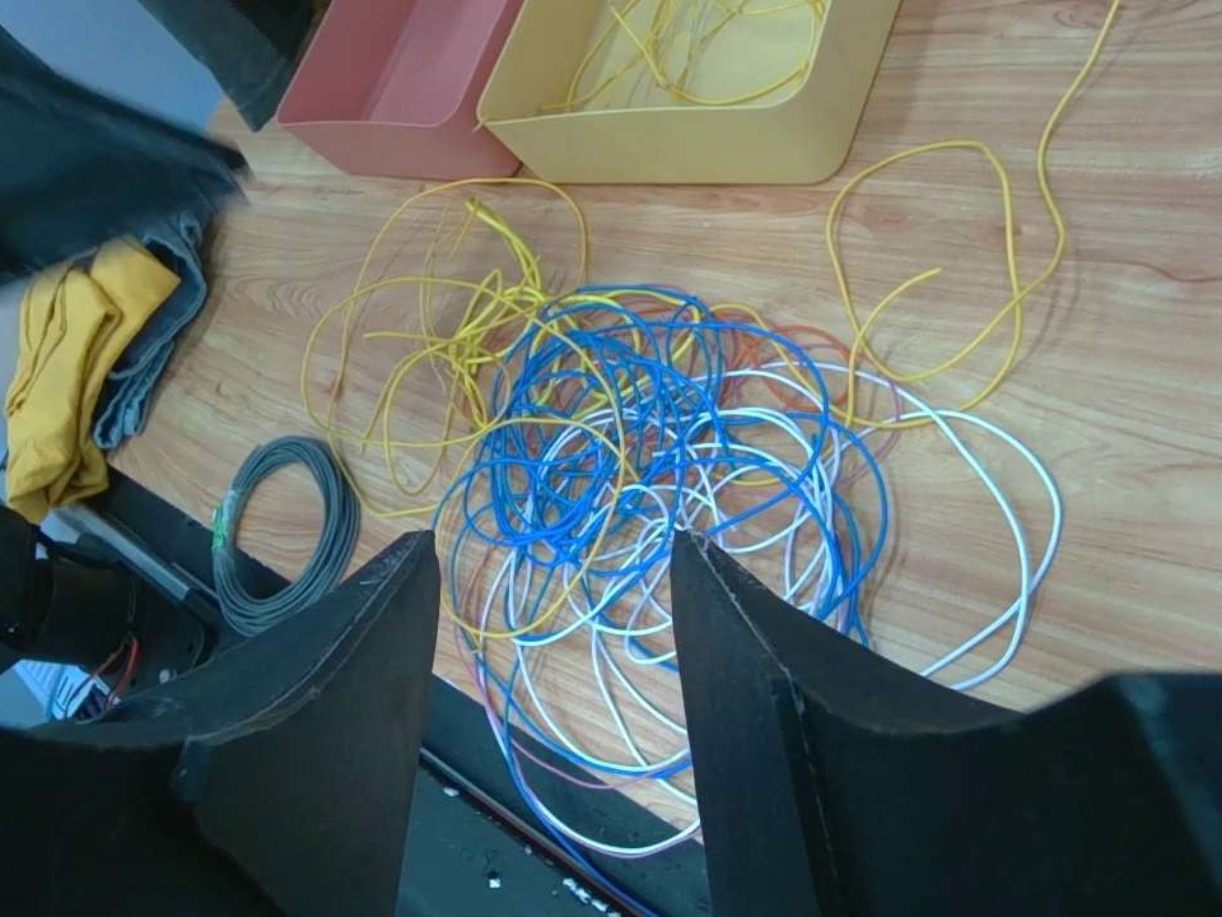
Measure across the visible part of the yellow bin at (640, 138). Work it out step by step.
True size ≈ 19.2 cm
Opposite edges: (484, 91), (868, 91)
Size in the image = 868 − 484 = 384 px
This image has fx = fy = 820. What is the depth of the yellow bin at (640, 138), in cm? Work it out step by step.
Distance from the camera = focal length × true size / size in the image = 820 × 19.2 / 384 = 41.0 cm
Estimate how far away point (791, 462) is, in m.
0.329
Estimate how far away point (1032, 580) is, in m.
0.271
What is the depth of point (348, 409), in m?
0.501
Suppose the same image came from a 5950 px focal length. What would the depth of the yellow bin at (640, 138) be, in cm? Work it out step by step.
Distance from the camera = focal length × true size / size in the image = 5950 × 19.2 / 384 = 297.5 cm
